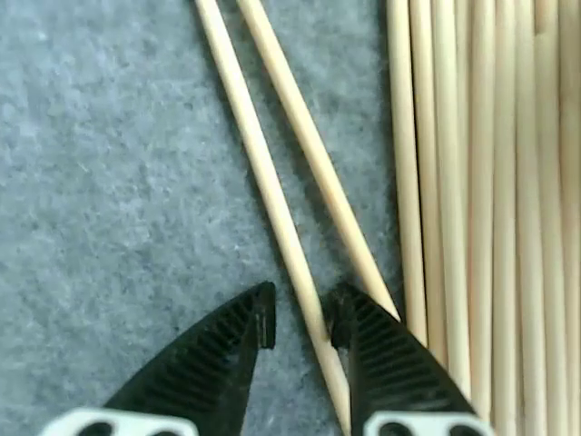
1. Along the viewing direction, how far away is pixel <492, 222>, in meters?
about 0.12 meters
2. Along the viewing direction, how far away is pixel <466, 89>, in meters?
about 0.11 meters
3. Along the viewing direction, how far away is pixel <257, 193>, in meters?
about 0.12 meters
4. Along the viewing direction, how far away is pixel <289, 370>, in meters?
about 0.12 meters
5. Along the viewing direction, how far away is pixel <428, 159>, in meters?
about 0.12 meters
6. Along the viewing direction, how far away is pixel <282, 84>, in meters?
about 0.12 meters
